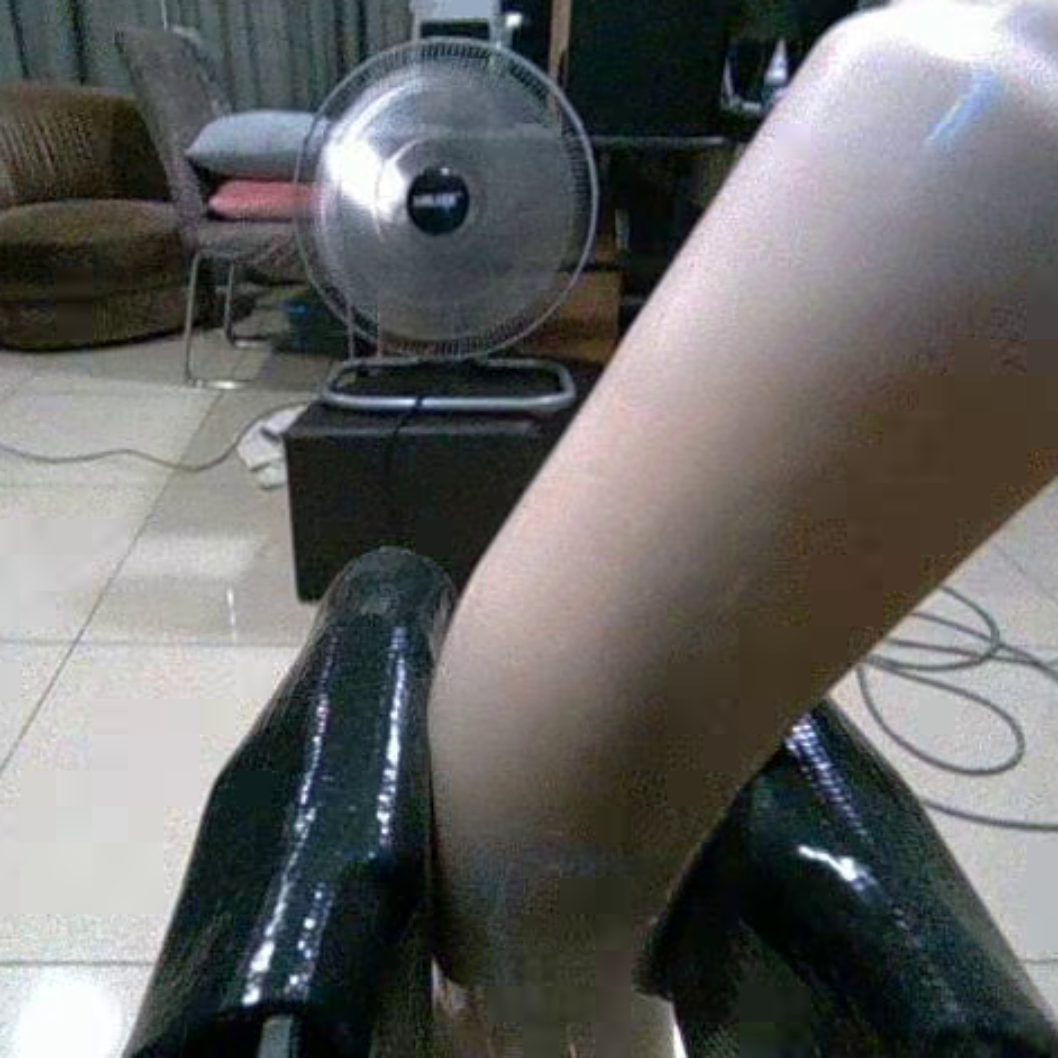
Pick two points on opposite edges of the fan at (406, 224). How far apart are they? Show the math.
Real size ~ 40.6 cm
Opposite edges: (297, 224), (594, 224)
Apparent size = 594 - 297 = 297 px
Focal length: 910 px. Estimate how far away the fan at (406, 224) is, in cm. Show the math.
Depth = focal length * real size / apparent size = 910 * 40.6 / 297 = 124.4 cm
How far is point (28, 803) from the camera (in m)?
1.011
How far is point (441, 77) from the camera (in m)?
1.172
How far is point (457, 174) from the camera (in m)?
1.204
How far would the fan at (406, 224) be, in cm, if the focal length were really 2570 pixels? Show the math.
Depth = focal length * real size / apparent size = 2570 * 40.6 / 297 = 351.3 cm
